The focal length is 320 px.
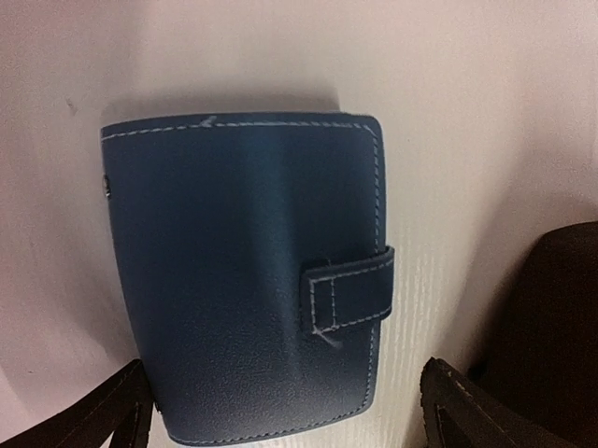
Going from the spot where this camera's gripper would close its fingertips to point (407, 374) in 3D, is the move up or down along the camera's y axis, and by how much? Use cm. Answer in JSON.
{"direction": "down", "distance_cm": 2.5}

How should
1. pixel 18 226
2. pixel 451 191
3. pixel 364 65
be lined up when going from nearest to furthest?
1. pixel 18 226
2. pixel 364 65
3. pixel 451 191

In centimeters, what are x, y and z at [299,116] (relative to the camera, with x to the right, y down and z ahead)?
(0.2, -2.6, 7.8)

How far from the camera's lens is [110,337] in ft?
0.293

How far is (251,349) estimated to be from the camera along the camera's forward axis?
8.5 centimetres

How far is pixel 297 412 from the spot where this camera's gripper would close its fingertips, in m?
0.014

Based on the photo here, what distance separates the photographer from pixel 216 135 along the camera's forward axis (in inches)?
2.87

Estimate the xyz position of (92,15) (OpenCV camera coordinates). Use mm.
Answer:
(-60, -61, 70)

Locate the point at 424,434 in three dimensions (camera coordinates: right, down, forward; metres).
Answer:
(0.085, 0.138, 0.158)

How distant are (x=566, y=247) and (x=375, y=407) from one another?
13.2 centimetres

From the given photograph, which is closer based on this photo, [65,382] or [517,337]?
[65,382]

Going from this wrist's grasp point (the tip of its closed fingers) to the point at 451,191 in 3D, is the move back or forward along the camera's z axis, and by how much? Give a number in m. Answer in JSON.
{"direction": "forward", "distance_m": 0.029}

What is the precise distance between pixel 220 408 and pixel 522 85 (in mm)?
204

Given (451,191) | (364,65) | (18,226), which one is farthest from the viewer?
(451,191)

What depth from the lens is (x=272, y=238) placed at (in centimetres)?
8.1

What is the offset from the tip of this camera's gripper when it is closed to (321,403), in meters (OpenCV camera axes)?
(0.010, 0.012, 0.003)

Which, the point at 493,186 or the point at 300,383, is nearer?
the point at 300,383

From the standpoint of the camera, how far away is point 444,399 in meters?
0.078

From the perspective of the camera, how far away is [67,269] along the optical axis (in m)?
0.081

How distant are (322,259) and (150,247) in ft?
0.148

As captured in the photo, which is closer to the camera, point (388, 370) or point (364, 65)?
point (364, 65)

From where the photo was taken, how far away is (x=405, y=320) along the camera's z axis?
0.420ft

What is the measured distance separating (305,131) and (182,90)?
0.126ft

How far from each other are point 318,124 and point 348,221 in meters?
0.027

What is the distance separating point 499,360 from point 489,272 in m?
0.052

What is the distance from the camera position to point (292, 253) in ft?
0.272

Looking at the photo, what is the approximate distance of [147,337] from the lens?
7.7 cm
